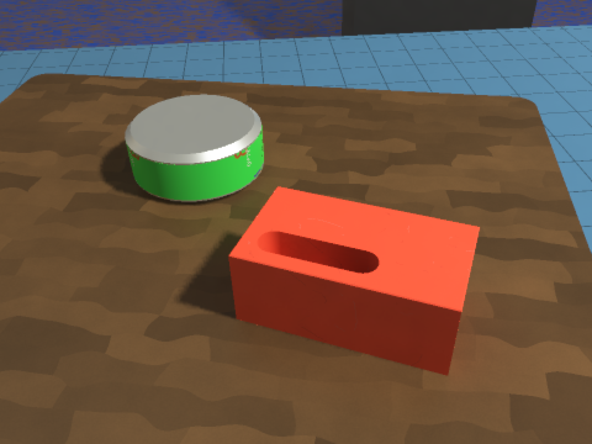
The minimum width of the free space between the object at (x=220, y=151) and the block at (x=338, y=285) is 56 mm.
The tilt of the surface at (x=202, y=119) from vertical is 90 degrees.
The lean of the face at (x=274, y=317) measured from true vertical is 0 degrees.
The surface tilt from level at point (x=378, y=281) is 0 degrees.
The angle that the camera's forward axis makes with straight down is 52 degrees.
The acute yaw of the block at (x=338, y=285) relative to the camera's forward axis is 68 degrees.
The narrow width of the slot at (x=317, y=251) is 15 mm.
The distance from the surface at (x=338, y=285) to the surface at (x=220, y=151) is 135 mm.
